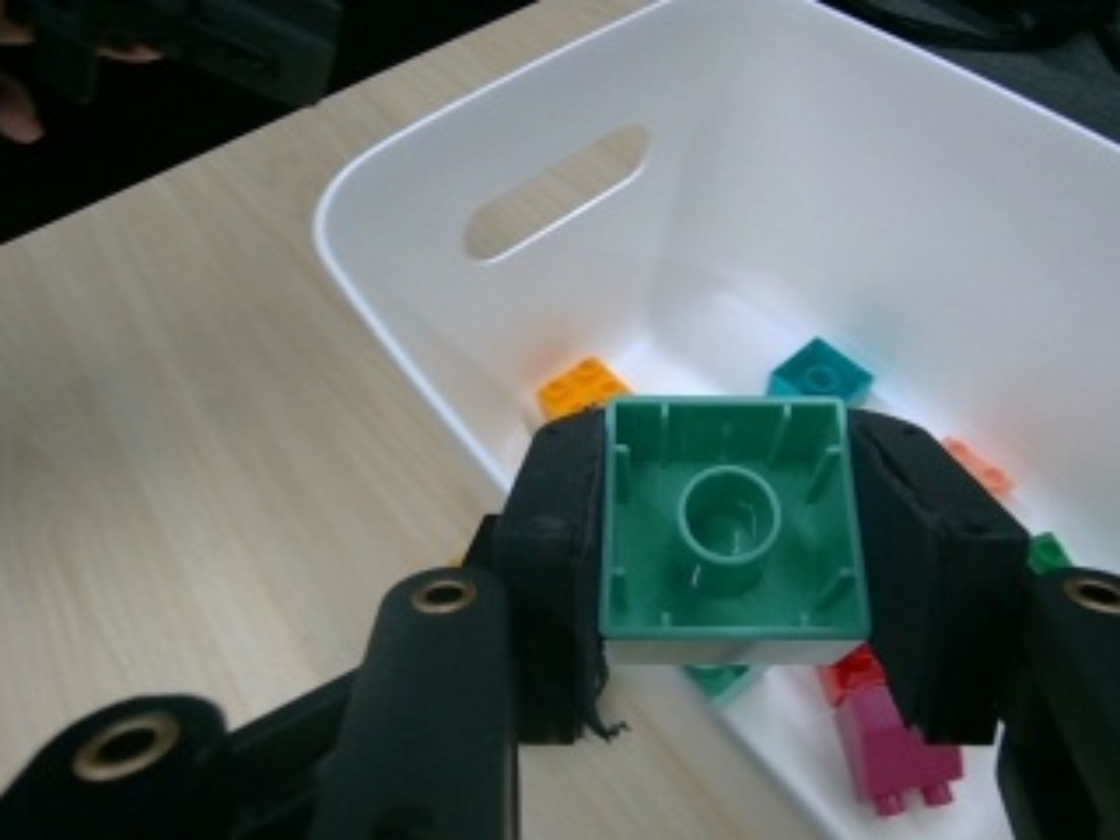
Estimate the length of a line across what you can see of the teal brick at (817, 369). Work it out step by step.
Actual size ≈ 3.9 cm
Edges: (780, 366), (874, 375)
Size in pixels = √((874 - 780)² + (375 - 366)²) = 94 px
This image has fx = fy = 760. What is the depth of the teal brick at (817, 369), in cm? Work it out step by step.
Distance from the camera = focal length × actual size / size in pixels = 760 × 3.9 / 94 = 31.5 cm
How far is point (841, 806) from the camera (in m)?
0.248
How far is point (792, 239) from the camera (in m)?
0.323
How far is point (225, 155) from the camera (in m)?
0.462
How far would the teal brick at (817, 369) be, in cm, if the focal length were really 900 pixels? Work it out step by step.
Distance from the camera = focal length × actual size / size in pixels = 900 × 3.9 / 94 = 37.3 cm
